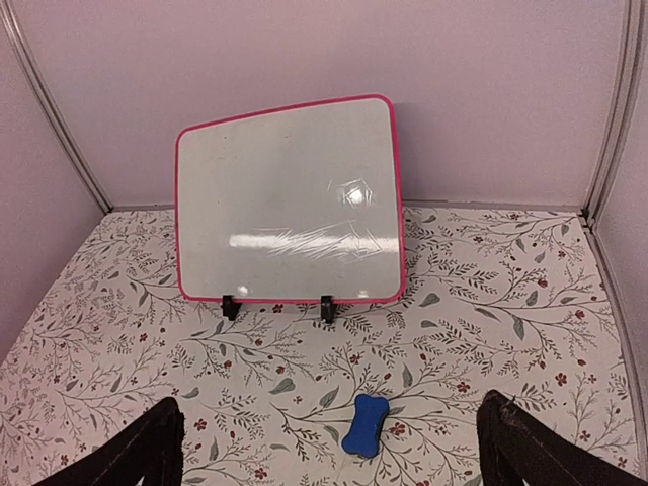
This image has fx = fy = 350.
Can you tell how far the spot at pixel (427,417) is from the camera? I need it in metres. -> 0.341 m
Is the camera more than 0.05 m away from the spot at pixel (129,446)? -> yes
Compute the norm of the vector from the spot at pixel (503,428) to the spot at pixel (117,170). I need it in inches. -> 36.4 in
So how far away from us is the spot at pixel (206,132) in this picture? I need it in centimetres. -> 49.9 cm
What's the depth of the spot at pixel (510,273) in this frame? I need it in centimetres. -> 45.5 cm
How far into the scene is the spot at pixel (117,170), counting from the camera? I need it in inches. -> 29.9 in
